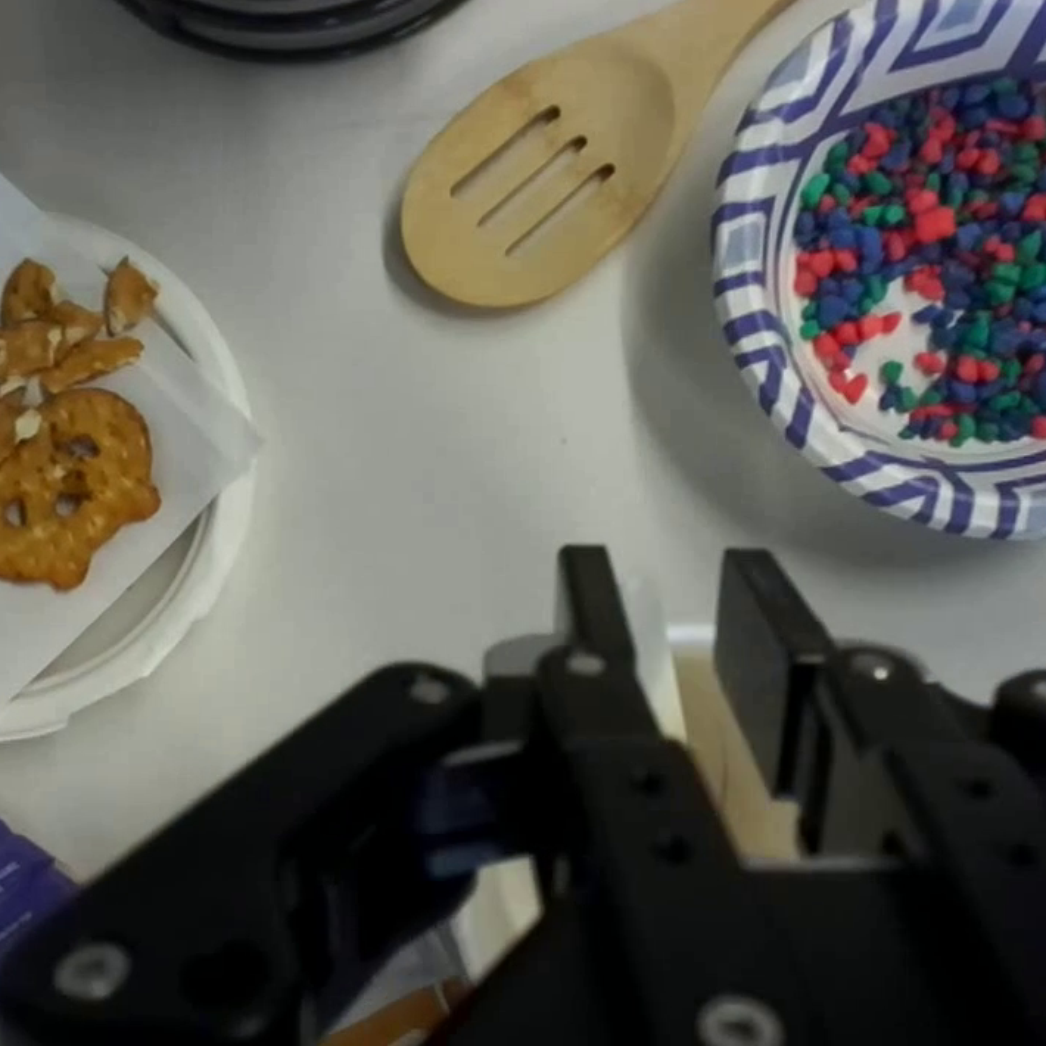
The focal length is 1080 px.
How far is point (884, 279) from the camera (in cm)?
30.9
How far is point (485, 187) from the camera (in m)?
0.319
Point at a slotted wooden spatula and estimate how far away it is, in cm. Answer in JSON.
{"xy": [539, 174], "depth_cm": 32.3}
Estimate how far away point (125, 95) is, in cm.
33.7
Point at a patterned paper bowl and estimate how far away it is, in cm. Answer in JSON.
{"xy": [933, 34], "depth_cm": 29.1}
